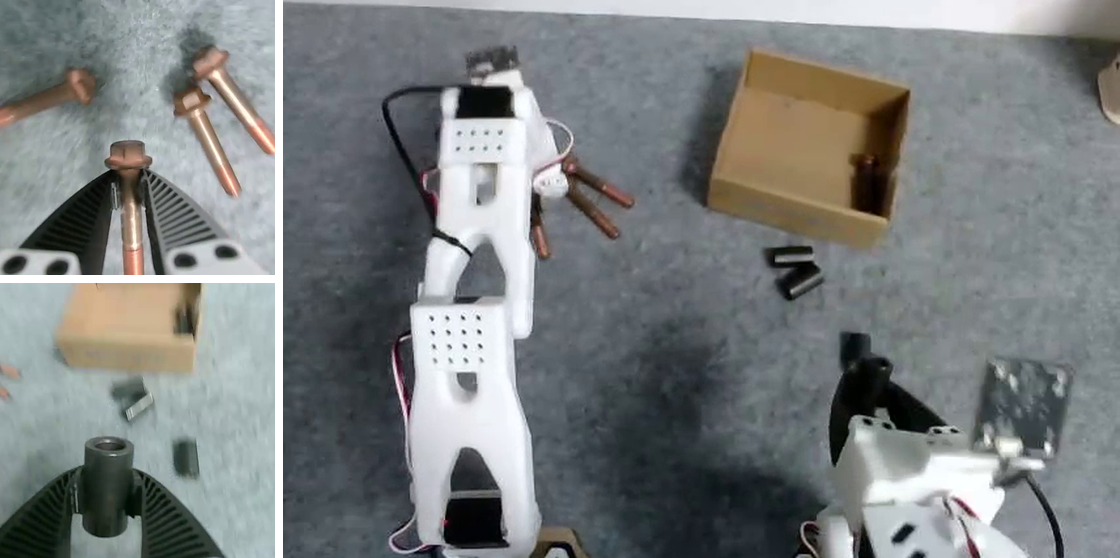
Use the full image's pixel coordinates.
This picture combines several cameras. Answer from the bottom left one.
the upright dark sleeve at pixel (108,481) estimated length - 4.0cm
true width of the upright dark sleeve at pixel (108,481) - 2.0cm
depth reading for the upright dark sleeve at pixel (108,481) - 11.2cm
